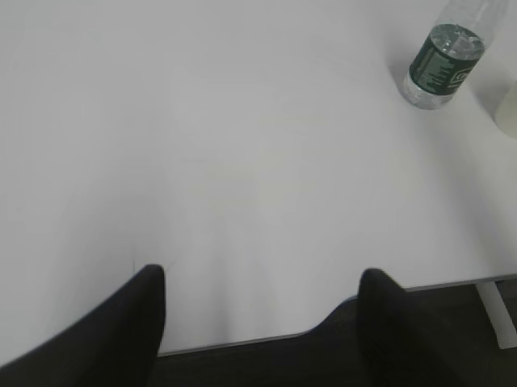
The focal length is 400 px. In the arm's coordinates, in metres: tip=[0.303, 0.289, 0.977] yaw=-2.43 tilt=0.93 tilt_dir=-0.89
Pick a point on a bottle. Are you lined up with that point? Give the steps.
Bottle: at (464, 31)
Where the gripper would land if lowered vertically: (246, 373)
Error right in the picture: about 0.196 m
Error up in the picture: about 0.285 m
Picture right, in the arm's axes = (cos(yaw), sin(yaw)) = (cos(-2.43), sin(-2.43)) = (-0.757, -0.653)
Picture up, in the arm's axes = (-sin(yaw), cos(yaw)) = (0.653, -0.757)
Move = error right * picture right + error up * picture up = 0.196 * (-0.757, -0.653) + 0.285 * (0.653, -0.757) = (0.038, -0.344) m
Goal = tip + move = (0.303, 0.289) + (0.038, -0.344) = (0.341, -0.055) m
Length of the move = sqrt(0.038^2 + (-0.344)^2) = 0.346 m
Lined up (within 0.02 m)? 0.346 >= 0.02, so no
